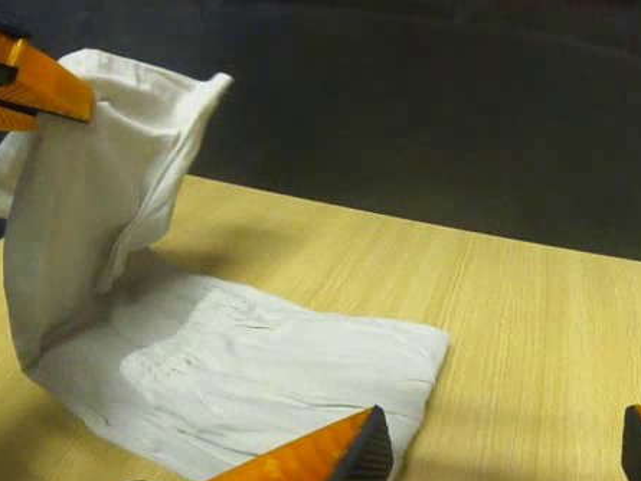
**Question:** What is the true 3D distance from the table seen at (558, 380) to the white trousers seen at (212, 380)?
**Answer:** 22 cm

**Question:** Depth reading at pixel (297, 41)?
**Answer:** 38 cm

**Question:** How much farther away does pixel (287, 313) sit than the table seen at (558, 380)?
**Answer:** 5 cm

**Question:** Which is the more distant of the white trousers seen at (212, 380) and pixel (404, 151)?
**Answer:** Pixel (404, 151)

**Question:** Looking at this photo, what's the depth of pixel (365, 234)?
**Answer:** 45 cm

